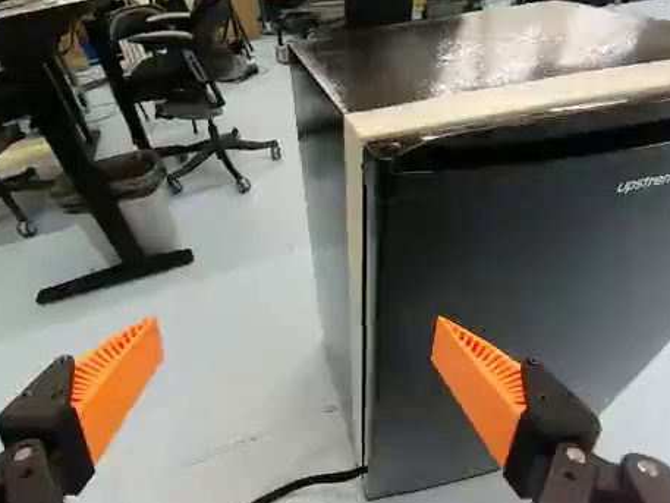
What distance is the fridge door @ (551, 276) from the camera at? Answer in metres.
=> 0.360
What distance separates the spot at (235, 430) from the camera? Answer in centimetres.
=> 81.2
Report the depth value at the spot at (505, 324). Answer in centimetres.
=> 39.9
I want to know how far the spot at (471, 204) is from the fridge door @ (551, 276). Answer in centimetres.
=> 14.8
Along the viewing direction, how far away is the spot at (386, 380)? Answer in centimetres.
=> 42.5
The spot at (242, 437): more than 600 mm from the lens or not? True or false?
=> True
